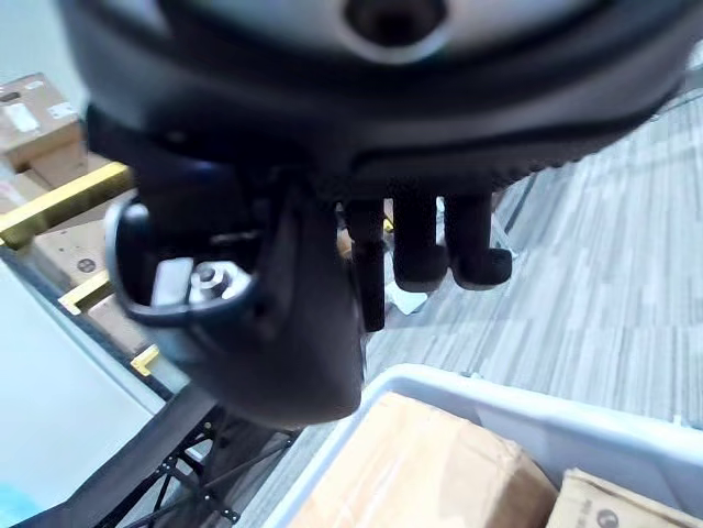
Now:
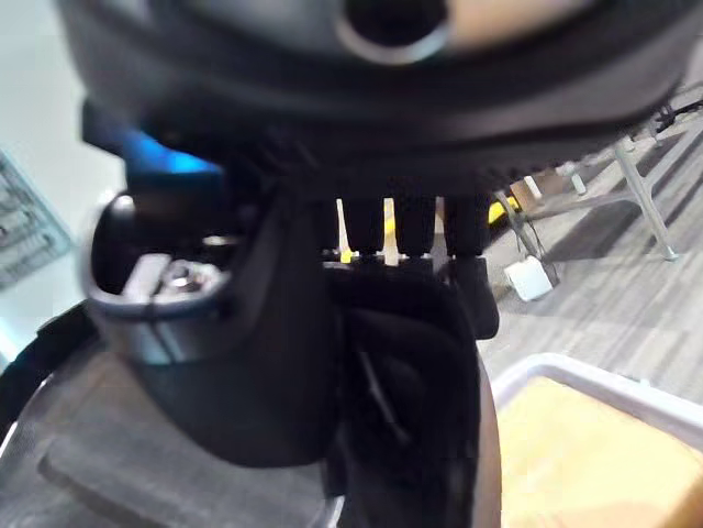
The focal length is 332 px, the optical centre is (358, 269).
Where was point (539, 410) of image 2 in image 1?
[372, 431]
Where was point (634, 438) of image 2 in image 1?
[450, 442]
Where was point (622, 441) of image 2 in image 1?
[440, 448]
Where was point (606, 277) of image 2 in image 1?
hidden
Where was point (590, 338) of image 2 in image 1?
[461, 338]
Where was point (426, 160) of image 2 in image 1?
on the gripper
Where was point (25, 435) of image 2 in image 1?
out of view
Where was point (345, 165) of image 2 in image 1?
on the gripper
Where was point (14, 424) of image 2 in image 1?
out of view
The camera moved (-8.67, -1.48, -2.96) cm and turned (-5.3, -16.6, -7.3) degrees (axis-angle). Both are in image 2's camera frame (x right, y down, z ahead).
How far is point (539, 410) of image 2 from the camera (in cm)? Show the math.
Same point in image 1: (372, 431)
Lens distortion: small
Corrected for the turn = (372, 431) rotated by (5.3, 16.6, 7.3) degrees = (450, 407)
Shift in x = 450 - 539 = -89 px
Pixels from centre = 450 - 358 = 92 px
Depth = (focal length * move right - pixels from centre * move ahead) / shift = (332 * (-8.67) - 92 * (-2.96)) / (-89) = (-2878.44 - (-272.32)) / (-89) = -2606.12 / (-89) = 29.3 cm
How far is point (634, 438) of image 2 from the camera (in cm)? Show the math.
Same point in image 1: (450, 442)
Lens distortion: small
Corrected for the turn = (450, 442) rotated by (5.3, 16.6, 7.3) degrees = (534, 440)
Shift in x = 534 - 634 = -100 px
Pixels from centre = 534 - 358 = 176 px
Depth = (focal length * move right - pixels from centre * move ahead) / shift = (332 * (-8.67) - 176 * (-2.96)) / (-100) = (-2878.44 - (-520.96)) / (-100) = -2357.48 / (-100) = 23.6 cm
